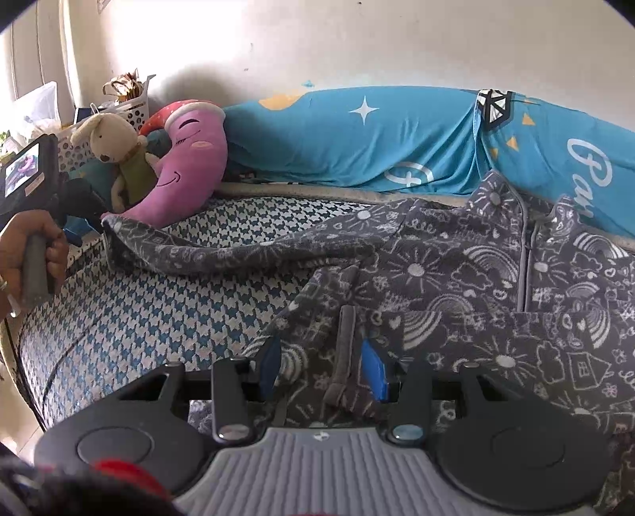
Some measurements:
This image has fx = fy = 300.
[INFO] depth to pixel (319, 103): 446 mm
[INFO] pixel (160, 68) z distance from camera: 628 mm
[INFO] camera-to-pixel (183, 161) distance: 435 mm
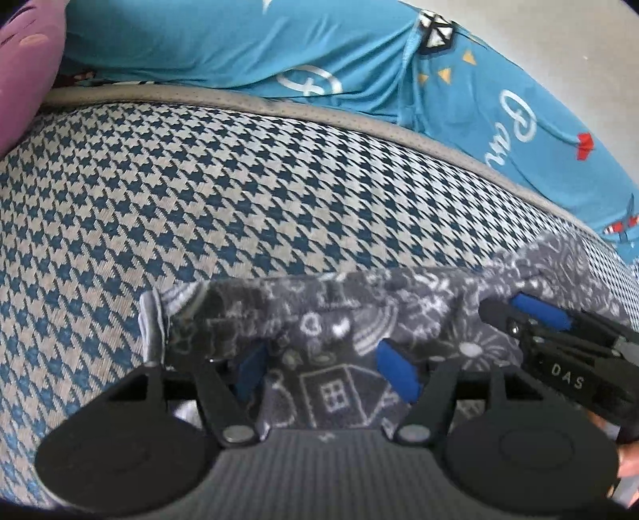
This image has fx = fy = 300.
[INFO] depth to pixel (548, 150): 341 mm
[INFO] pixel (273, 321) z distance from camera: 153 mm
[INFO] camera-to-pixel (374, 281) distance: 185 mm
